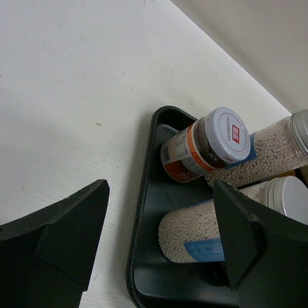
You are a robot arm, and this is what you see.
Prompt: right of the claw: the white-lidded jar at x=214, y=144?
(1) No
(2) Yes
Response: 2

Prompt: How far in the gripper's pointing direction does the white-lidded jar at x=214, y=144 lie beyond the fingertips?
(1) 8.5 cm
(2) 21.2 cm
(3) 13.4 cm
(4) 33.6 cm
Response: 1

